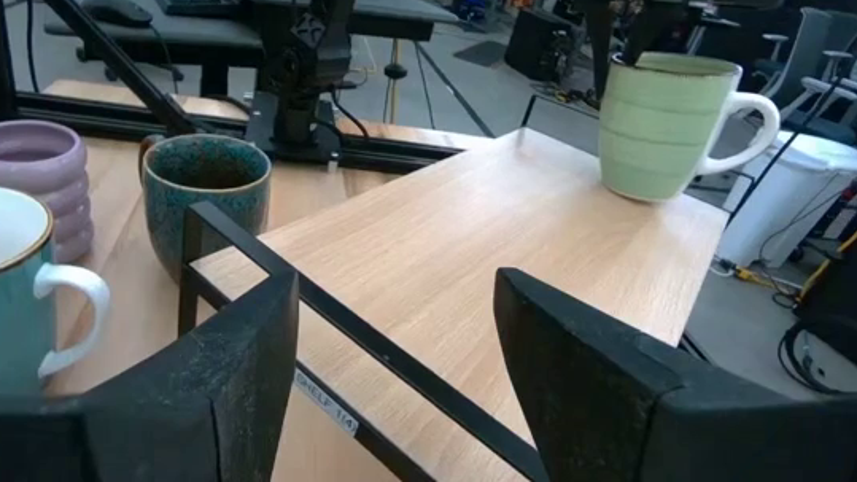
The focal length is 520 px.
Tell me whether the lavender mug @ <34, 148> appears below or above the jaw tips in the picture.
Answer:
Above
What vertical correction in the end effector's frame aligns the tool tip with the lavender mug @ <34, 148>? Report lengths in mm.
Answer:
55mm down
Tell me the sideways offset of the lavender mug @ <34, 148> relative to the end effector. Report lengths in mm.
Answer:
277mm to the left
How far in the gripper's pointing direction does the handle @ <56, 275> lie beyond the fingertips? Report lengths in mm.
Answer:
Around 162mm
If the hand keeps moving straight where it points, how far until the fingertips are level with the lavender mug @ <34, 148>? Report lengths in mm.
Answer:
Around 317mm
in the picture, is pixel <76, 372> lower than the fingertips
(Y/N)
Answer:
Y
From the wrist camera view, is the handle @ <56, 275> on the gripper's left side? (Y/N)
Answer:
Y
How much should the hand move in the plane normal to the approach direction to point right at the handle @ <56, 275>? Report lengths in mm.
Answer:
180mm to the left, 88mm down
